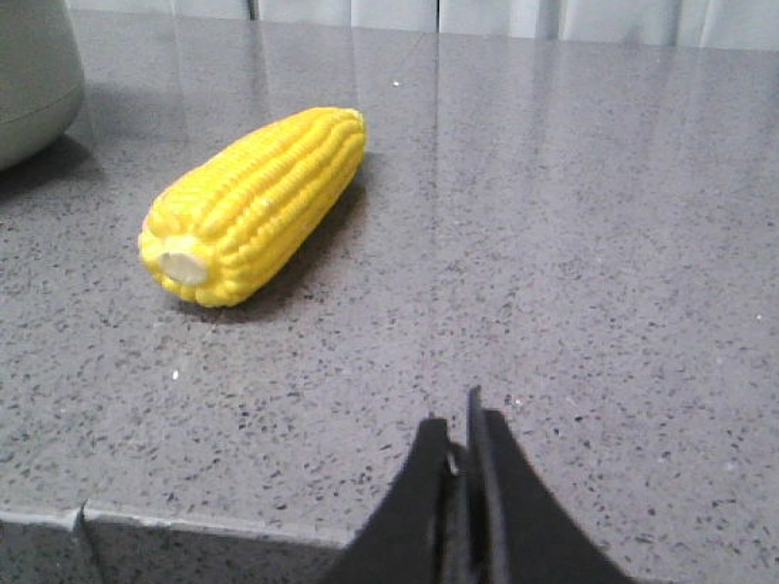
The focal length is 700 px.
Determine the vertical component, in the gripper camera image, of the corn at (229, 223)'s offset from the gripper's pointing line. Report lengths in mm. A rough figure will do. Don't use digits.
one millimetre up

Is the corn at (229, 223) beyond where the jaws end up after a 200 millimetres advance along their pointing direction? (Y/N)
N

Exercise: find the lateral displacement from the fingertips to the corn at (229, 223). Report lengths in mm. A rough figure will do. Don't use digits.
eighty-three millimetres left

